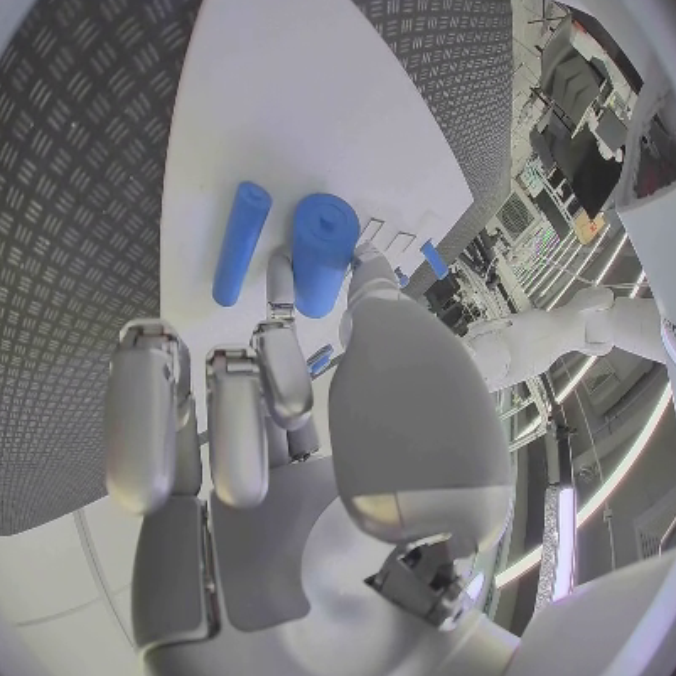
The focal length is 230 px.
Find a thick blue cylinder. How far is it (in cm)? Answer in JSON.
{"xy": [250, 206], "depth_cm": 8.0}
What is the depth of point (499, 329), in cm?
34.8
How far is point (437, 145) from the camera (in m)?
0.14
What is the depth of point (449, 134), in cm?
13.4
